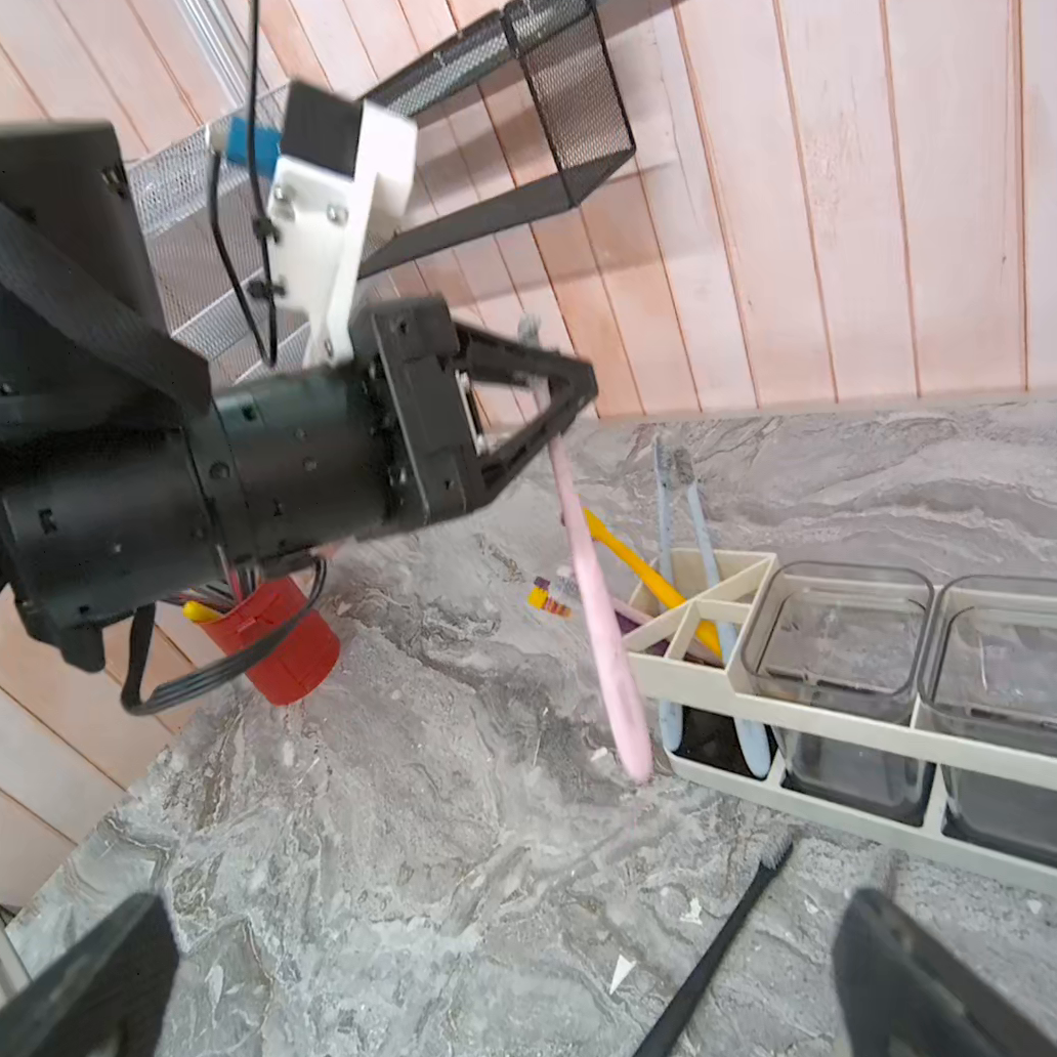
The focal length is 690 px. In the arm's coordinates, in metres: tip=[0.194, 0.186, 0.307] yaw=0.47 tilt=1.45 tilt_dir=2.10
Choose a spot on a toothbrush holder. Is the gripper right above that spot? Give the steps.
Toothbrush holder: pixel (1053, 753)
Spot straight below the gripper: below the picture
Error right in the picture ~ 0.137 m
Error up in the picture ~ 0.131 m
Picture right, in the arm's axes = (cos(yaw), sin(yaw)) = (cos(0.47), sin(0.47)) = (0.892, 0.453)
Picture up, in the arm's axes = (-sin(yaw), cos(yaw)) = (-0.453, 0.892)
Move = error right * picture right + error up * picture up = 0.137 * (0.892, 0.453) + 0.131 * (-0.453, 0.892) = (0.063, 0.179) m
Goal = tip + move = (0.194, 0.186) + (0.063, 0.179) = (0.257, 0.365) m
Distance to move = sqrt(0.063**2 + 0.179**2) = 0.190 m
Lined up (within 0.02 m)? 0.190 >= 0.02, so no
